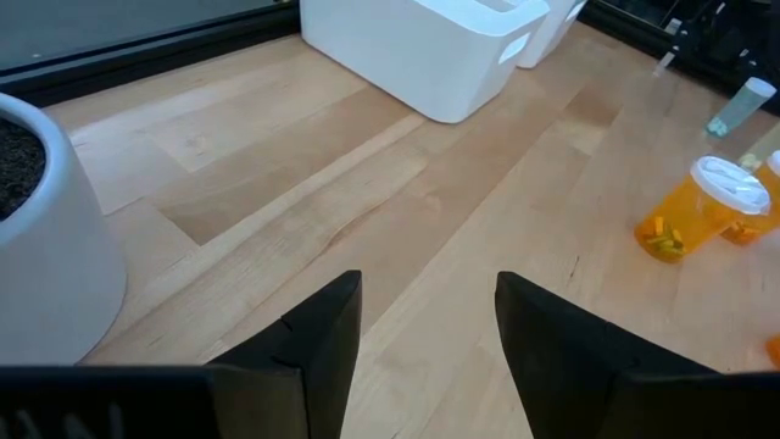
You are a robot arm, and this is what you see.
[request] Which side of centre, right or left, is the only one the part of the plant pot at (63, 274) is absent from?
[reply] right
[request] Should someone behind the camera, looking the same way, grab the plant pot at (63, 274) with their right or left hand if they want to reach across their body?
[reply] right
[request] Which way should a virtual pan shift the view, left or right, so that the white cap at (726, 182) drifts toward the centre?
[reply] right
